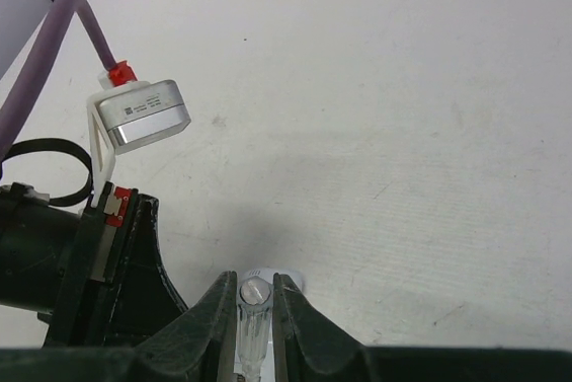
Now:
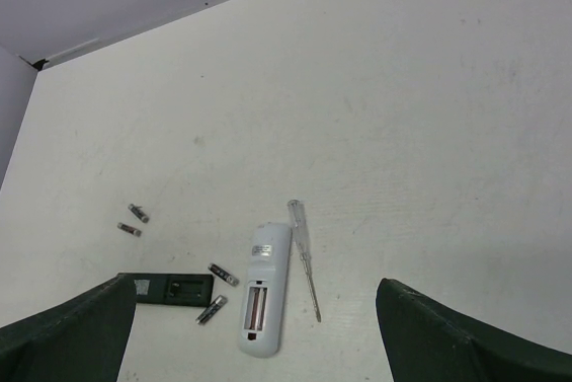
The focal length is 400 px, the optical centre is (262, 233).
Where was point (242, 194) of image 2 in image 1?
[261, 210]
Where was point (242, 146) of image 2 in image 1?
[278, 142]
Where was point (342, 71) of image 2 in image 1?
[454, 66]
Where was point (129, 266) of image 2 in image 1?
hidden
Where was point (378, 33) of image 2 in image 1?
[522, 22]
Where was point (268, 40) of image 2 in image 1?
[348, 9]
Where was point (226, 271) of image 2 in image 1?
hidden
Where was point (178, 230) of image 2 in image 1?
hidden
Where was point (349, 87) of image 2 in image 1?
[462, 91]
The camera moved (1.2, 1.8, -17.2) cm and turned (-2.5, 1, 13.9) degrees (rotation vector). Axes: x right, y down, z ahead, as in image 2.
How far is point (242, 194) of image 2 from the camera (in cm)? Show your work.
Match in image 1: (261, 210)
Lens distortion: small
Without the rotation = (261, 210) rotated by (2.5, -1, -13.9) degrees = (246, 194)
Disparity in x = 246 − 242 = 4 px, too small to triangulate
Depth ≈ 49.6 cm
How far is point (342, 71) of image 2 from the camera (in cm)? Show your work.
Match in image 1: (454, 66)
Lens distortion: small
Without the rotation = (454, 66) rotated by (2.5, -1, -13.9) degrees = (401, 5)
Disparity in y = 5 − 71 = -66 px
Pixels from centre = 5 − 233 = -228 px
Depth = (focal length × move down − pixels from centre × move ahead) / disparity = (400 × 1.8 − (-228) × (-17.2)) / (-66) = (720 − 3921.6) / (-66) = -3201.6 / (-66) = 48.5 cm
